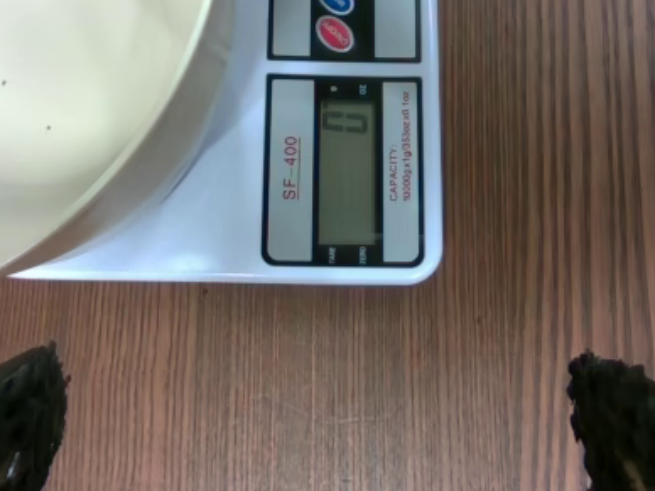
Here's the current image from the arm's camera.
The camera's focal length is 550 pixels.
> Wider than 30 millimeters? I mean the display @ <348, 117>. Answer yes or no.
no
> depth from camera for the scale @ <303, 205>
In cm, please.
19.1 centimeters
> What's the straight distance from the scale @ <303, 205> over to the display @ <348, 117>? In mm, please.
35 millimeters
